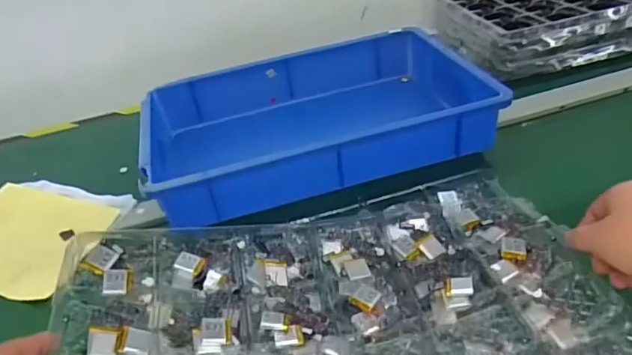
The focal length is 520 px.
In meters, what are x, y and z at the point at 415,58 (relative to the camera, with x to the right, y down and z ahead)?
(0.159, -0.189, 0.831)

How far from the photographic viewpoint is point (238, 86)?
2.611 feet

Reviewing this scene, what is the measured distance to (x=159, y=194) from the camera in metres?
0.55

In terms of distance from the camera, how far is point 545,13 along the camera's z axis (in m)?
0.80

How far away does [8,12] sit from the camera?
1257mm

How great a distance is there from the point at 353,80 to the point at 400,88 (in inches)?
3.17

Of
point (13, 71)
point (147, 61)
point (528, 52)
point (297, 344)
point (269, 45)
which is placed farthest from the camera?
point (269, 45)

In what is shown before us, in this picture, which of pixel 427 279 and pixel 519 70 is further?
pixel 519 70

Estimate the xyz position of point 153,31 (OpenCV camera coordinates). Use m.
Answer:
(-0.495, -0.447, 1.596)

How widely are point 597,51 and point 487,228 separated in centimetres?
46.9

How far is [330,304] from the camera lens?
0.45m

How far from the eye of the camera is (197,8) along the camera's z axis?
5.442 ft

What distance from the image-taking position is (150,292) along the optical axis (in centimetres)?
42.3

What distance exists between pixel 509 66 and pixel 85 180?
0.68 m

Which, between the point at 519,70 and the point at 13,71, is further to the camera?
the point at 13,71

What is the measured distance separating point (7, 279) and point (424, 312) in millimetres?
473

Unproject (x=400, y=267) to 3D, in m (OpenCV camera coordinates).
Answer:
(0.077, 0.081, 0.472)

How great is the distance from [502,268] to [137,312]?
30.1cm

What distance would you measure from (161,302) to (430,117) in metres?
0.35

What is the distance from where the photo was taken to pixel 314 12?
1.84 meters

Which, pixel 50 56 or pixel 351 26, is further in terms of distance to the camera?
pixel 351 26

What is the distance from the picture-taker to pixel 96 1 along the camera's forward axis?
4.751 ft

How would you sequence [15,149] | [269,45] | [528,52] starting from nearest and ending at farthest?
[528,52]
[15,149]
[269,45]
